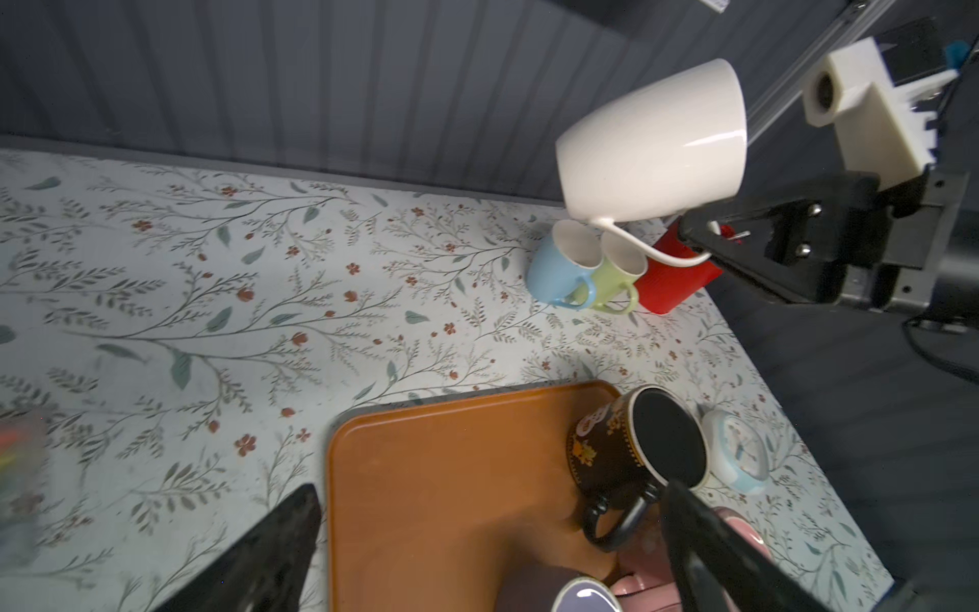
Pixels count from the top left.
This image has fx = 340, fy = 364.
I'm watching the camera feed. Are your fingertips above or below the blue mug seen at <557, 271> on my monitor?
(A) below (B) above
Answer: A
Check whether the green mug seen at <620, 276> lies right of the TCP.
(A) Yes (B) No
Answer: A
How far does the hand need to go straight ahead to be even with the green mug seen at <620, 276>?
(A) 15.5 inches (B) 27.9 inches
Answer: A
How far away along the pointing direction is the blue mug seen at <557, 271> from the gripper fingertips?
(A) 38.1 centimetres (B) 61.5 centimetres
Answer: A
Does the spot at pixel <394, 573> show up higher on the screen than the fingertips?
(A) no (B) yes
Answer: A
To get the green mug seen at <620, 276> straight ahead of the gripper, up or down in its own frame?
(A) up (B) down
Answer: B
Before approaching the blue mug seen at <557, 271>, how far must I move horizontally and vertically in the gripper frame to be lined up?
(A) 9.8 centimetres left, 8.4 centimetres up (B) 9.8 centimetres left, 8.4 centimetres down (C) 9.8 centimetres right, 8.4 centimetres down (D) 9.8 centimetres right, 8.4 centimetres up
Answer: C
